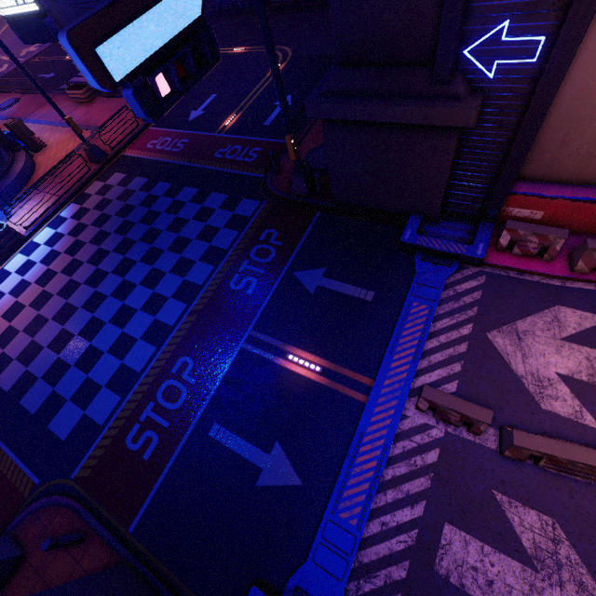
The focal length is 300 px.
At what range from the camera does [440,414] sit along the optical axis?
718cm

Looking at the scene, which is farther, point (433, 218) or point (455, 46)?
point (433, 218)

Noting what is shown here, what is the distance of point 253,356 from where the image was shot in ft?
30.7

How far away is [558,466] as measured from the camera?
6.25m

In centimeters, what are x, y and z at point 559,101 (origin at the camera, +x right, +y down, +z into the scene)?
(613, -460, 699)

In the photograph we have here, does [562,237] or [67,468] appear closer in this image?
[562,237]

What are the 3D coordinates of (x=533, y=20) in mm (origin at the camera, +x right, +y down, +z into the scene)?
(4482, -5280, 5680)

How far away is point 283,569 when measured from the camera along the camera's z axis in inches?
259

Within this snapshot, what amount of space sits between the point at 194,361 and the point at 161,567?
5.06m

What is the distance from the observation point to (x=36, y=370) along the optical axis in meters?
10.9

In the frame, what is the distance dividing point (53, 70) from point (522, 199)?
42820 mm

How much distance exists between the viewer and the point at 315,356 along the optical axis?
891cm

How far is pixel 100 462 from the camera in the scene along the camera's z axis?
8680 mm

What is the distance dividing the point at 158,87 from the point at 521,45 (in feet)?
24.1

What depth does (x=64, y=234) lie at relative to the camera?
15.0 metres

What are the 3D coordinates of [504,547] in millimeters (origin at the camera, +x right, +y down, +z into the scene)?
(4169, 5035, 6023)

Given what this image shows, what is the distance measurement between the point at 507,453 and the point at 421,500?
2.16 m

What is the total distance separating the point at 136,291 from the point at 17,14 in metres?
11.1

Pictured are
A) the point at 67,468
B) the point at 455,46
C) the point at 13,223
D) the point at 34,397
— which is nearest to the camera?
the point at 455,46

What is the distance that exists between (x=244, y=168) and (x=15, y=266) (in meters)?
12.1

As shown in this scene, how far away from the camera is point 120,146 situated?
18.0 metres

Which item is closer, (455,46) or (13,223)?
(455,46)

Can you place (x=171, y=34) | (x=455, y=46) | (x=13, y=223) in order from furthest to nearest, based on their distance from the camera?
(x=13, y=223)
(x=455, y=46)
(x=171, y=34)
